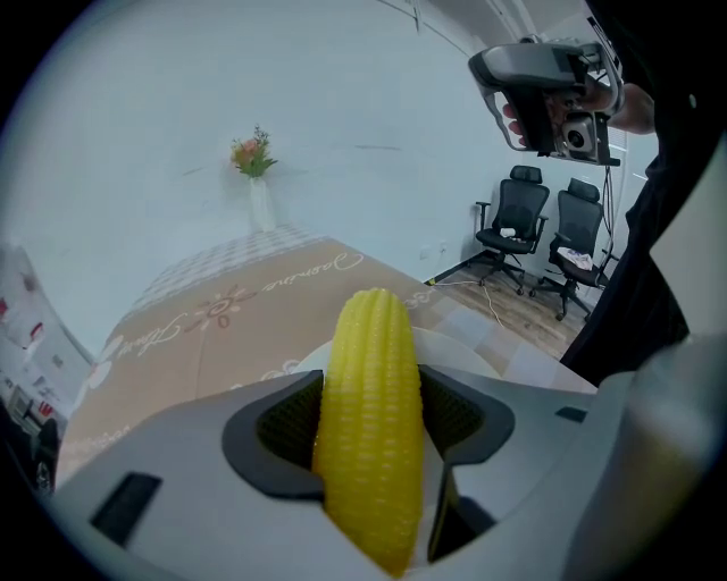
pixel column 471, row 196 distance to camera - 119.0 centimeters
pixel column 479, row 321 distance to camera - 15.2 centimeters
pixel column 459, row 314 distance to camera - 16.3 centimeters
